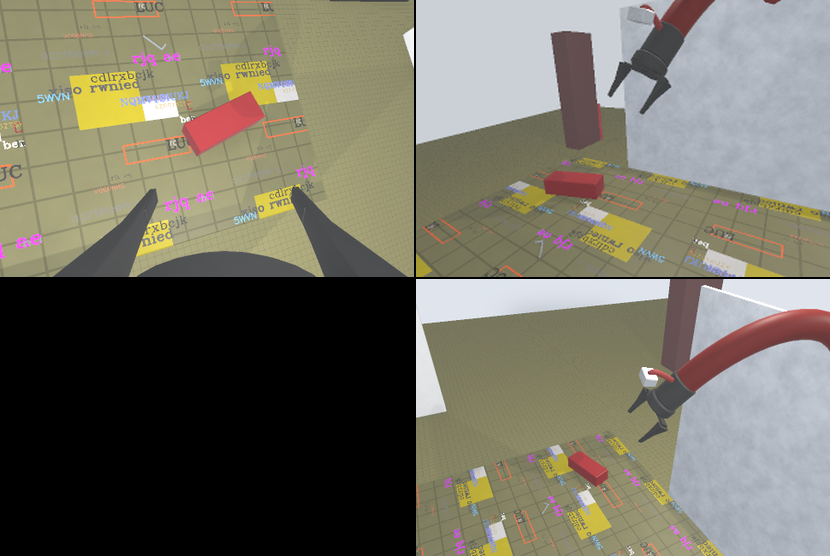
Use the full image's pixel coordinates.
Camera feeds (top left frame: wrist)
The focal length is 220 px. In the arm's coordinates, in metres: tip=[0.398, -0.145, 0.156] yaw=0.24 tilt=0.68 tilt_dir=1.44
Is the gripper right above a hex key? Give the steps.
Hex key: at (155, 44)
Where the gripper would land if lowered straight down: (189, 198)
Offset right in the image ≈ -0.059 m
Offset up in the image ≈ 0.258 m
Image right, in the arm's axes = (cos(yaw), sin(yaw)) = (cos(0.24), sin(0.24)) = (0.971, 0.238)
Image up, in the arm's axes = (-sin(yaw), cos(yaw)) = (-0.238, 0.971)
Move = offset right * image right + offset up * image up = -0.059 * (0.971, 0.238) + 0.258 * (-0.238, 0.971) = (-0.119, 0.236) m
Goal = tip + move = (0.398, -0.145) + (-0.119, 0.236) = (0.279, 0.091) m
Distance to move = sqrt((-0.119)^2 + 0.236^2) = 0.264 m
Lined up (within 0.02 m)? 0.264 >= 0.02, so no
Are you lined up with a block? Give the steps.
Block: at (222, 123)
Where the gripper would land if lowered straight down: (189, 198)
Offset right in the image ≈ 0.045 m
Offset up in the image ≈ 0.115 m
Image right, in the arm's axes = (cos(yaw), sin(yaw)) = (cos(0.24), sin(0.24)) = (0.971, 0.238)
Image up, in the arm's axes = (-sin(yaw), cos(yaw)) = (-0.238, 0.971)
Move = offset right * image right + offset up * image up = 0.045 * (0.971, 0.238) + 0.115 * (-0.238, 0.971) = (0.016, 0.122) m
Goal = tip + move = (0.398, -0.145) + (0.016, 0.122) = (0.414, -0.023) m
Distance to move = sqrt(0.016^2 + 0.122^2) = 0.123 m
Lined up (within 0.02 m)? 0.123 >= 0.02, so no
